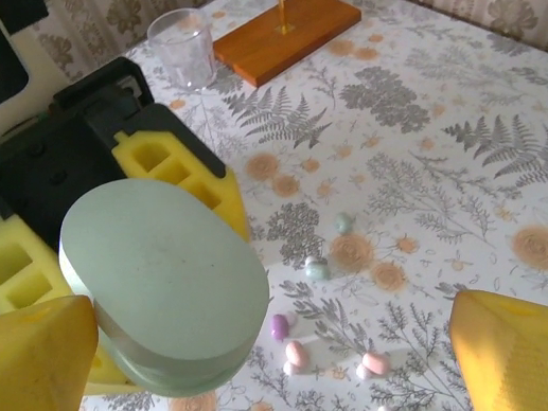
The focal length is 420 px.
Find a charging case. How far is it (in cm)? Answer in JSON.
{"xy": [165, 285], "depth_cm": 9.7}
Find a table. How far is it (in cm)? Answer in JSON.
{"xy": [478, 114], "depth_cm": 49.4}
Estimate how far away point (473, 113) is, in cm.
49.6
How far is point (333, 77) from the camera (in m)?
0.57
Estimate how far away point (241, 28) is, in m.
0.65
